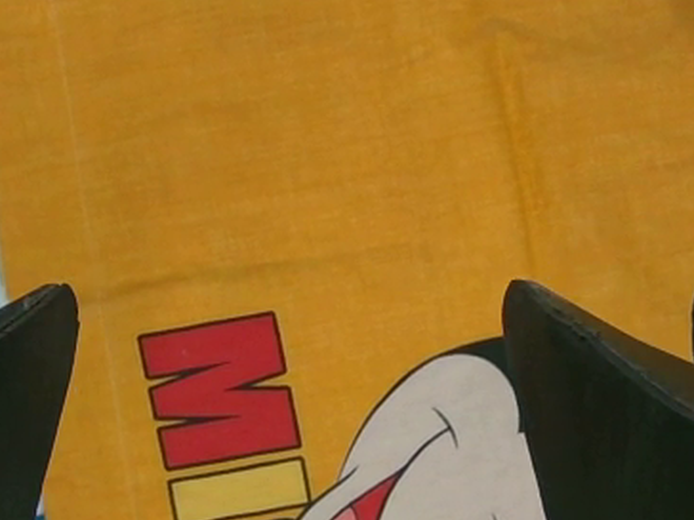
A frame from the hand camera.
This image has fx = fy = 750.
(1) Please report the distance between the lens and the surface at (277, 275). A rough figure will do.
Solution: 16 inches.
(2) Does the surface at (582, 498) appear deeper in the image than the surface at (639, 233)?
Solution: No.
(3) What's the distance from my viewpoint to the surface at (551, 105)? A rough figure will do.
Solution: 16 inches.
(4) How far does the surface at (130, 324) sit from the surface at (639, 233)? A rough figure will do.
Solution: 11 inches.
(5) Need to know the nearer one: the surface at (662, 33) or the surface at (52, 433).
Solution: The surface at (52, 433).
